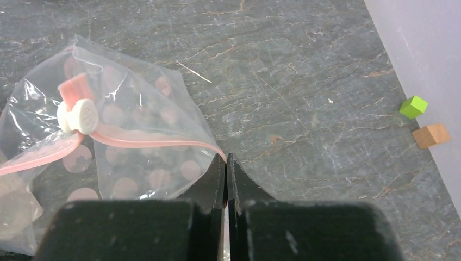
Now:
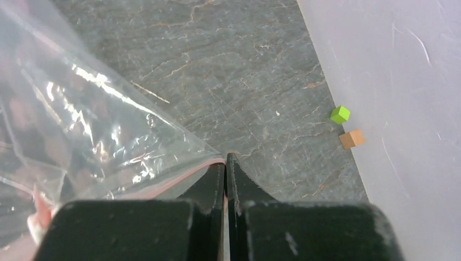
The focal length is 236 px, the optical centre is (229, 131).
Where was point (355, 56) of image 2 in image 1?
[434, 37]
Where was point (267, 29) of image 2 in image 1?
[322, 16]
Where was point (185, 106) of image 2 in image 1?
[226, 87]
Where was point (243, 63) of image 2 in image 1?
[293, 49]
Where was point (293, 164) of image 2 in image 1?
[348, 158]
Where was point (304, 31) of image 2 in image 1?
[366, 18]
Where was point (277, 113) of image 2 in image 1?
[330, 101]
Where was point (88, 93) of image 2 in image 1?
[137, 69]
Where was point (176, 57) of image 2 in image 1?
[223, 41]
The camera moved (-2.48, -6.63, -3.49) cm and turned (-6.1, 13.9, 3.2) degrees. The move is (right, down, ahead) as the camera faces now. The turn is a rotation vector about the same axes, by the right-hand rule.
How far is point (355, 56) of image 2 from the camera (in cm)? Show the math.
In image 1: (434, 37)
Lens distortion: small
Without the rotation = (434, 37) rotated by (6.1, -13.9, -3.2) degrees = (351, 15)
Disparity in y = 15 - 56 = -41 px
Pixels from centre = 15 - 131 = -116 px
Depth = (focal length * move down - pixels from centre * move ahead) / disparity = (236 * (-6.63) - (-116) * (-3.49)) / (-41) = (-1564.68 - 404.84) / (-41) = -1969.52 / (-41) = 48.0 cm
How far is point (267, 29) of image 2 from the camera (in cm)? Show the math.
In image 1: (322, 16)
Lens distortion: small
Without the rotation = (322, 16) rotated by (6.1, -13.9, -3.2) degrees = (257, -12)
Disparity in y = -12 - 29 = -41 px
Pixels from centre = -12 - 131 = -143 px
Depth = (focal length * move down - pixels from centre * move ahead) / disparity = (236 * (-6.63) - (-143) * (-3.49)) / (-41) = (-1564.68 - 499.07) / (-41) = -2063.75 / (-41) = 50.3 cm
